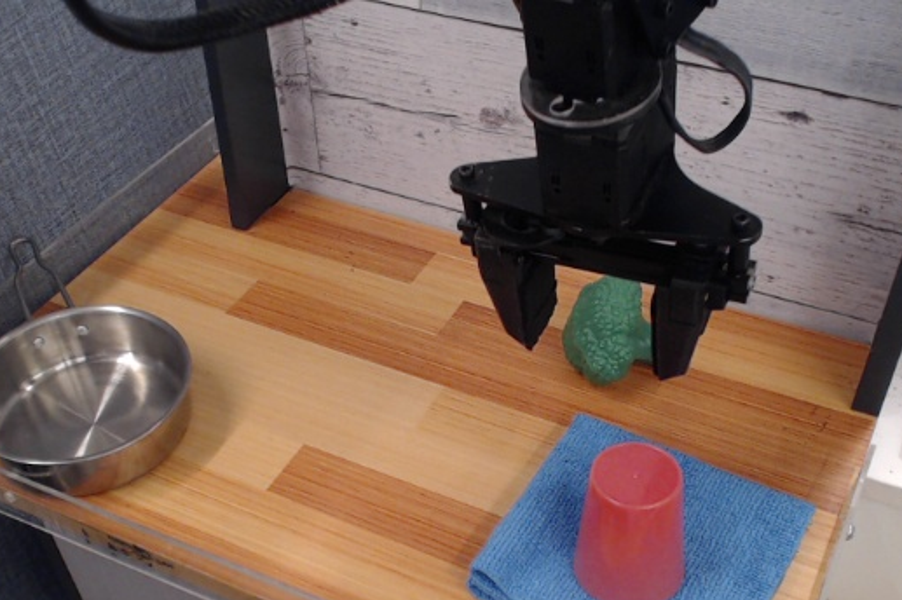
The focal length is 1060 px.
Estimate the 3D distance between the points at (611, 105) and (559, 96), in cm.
1.6
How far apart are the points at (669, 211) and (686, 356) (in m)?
0.052
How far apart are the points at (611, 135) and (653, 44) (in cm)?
2.9
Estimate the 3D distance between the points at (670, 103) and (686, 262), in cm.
5.0
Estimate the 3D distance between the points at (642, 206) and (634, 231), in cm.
1.1
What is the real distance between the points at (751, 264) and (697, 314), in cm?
2.3
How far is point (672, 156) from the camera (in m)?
0.343
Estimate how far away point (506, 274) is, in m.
0.361
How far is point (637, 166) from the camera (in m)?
0.317
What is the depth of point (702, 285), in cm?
32.6
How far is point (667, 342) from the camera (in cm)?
35.2
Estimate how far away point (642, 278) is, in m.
0.347
